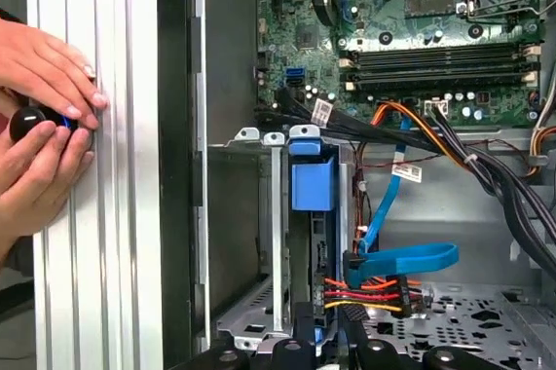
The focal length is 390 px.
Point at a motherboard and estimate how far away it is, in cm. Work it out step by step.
Location: (420, 20)
Endpoints: (258, 28), (542, 31)
Apparent size = sqrt((542 - 258)^2 + (31 - 28)^2) = 284 px
Real size: about 24.6 cm
Depth = focal length * real size / apparent size = 390 * 24.6 / 284 = 33.8 cm
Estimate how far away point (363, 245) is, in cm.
28.4
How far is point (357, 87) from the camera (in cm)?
33.2
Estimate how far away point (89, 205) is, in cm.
44.1
